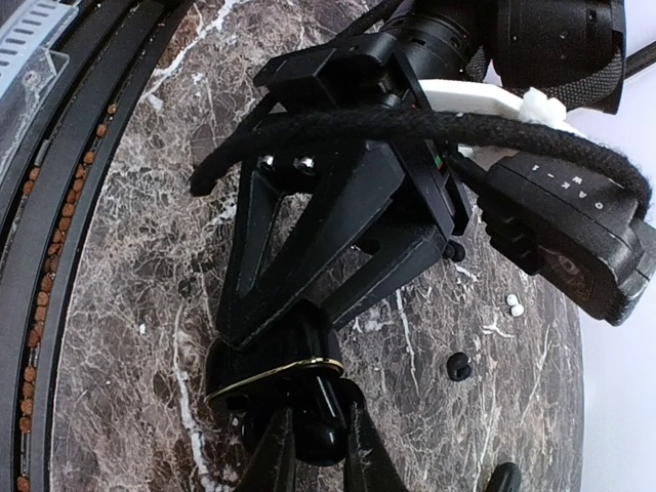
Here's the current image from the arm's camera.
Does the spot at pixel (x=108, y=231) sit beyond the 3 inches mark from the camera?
yes
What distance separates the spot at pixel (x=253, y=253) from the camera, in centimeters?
That's 12 centimeters.
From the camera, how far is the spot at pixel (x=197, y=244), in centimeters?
Roughly 19 centimeters.
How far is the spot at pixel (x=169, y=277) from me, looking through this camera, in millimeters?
Estimated at 180 millimeters.
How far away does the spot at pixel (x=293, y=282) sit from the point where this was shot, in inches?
It's about 4 inches away.
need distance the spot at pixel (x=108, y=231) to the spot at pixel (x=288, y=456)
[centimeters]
Around 16 centimeters, point to point.
